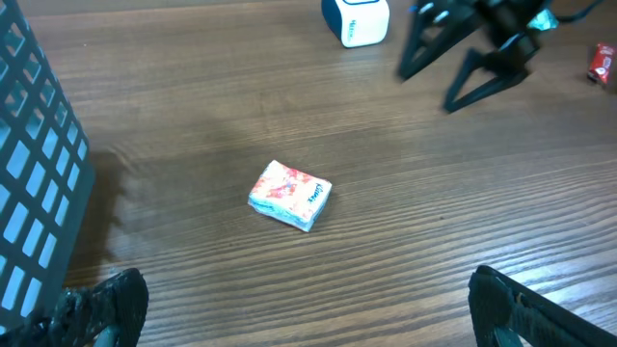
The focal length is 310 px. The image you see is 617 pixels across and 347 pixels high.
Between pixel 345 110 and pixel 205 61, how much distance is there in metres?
0.235

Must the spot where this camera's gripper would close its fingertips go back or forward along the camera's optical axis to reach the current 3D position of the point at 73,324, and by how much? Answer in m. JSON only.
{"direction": "back", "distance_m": 0.030}

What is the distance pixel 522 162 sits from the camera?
40.1 cm

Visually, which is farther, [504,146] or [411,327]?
[504,146]

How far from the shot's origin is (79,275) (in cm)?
28.1

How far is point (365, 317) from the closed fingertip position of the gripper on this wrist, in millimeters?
209

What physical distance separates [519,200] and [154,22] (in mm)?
627

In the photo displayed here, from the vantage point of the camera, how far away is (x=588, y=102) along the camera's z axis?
0.487 meters

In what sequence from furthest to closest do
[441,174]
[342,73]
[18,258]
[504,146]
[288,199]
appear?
[342,73] → [504,146] → [441,174] → [288,199] → [18,258]

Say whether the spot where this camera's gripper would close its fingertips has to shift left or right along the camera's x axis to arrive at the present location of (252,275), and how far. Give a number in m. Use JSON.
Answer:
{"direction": "left", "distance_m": 0.053}

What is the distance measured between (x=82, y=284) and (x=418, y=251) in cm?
31.7

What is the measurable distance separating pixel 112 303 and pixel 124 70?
483 mm

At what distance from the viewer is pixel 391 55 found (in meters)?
0.531

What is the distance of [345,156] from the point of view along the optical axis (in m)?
0.387

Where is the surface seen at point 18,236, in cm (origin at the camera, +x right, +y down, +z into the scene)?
(-19.5, 4.2, 20.8)

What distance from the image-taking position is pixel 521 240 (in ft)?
1.089

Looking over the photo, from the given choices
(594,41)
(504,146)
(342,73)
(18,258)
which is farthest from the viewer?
(594,41)

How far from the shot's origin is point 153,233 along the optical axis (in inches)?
12.20

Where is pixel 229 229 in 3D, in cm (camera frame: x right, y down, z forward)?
(-8.1, 5.6, 31.8)

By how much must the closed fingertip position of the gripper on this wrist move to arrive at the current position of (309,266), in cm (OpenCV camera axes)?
(0.1, 5.5, 20.5)

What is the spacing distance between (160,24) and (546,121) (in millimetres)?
643

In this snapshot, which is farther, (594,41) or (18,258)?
(594,41)

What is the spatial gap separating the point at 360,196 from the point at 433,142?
13.9cm

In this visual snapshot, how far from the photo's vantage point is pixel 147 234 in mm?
309

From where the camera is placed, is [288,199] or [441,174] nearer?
[288,199]

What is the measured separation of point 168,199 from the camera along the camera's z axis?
334mm

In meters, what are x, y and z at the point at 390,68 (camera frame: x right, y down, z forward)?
(0.132, -0.171, 0.507)
